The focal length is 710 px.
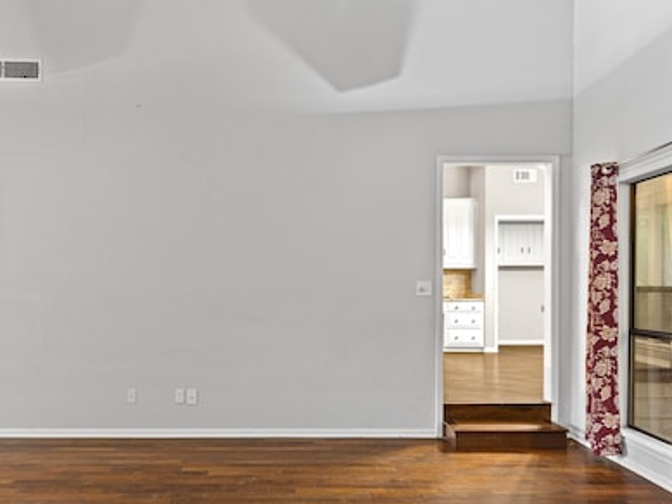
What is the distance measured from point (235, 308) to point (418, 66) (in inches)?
98.9

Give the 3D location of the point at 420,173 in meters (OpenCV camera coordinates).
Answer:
(0.69, -0.64, 5.99)

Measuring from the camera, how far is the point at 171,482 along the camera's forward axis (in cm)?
441

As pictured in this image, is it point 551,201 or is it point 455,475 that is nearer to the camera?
point 455,475

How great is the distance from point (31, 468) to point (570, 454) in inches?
153

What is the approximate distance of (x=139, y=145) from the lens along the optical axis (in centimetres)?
588

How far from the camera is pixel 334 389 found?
585 centimetres

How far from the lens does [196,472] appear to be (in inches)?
184

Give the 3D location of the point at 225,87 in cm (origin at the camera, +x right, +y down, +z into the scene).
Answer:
(-92, -136, 595)

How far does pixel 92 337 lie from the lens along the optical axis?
578cm

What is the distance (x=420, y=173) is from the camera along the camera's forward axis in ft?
19.7

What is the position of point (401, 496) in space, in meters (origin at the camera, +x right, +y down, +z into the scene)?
(0.39, 1.46, 4.21)

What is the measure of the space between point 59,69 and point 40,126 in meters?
0.49

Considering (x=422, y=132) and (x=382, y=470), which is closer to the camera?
(x=382, y=470)

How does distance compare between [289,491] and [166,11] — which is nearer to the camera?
[289,491]

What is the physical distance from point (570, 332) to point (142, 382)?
11.7ft

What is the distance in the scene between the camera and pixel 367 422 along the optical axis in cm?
584

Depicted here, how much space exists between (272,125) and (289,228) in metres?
0.87

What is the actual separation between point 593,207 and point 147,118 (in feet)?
11.7

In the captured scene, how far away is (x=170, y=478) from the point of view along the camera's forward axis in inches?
177

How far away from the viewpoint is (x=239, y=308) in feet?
19.2
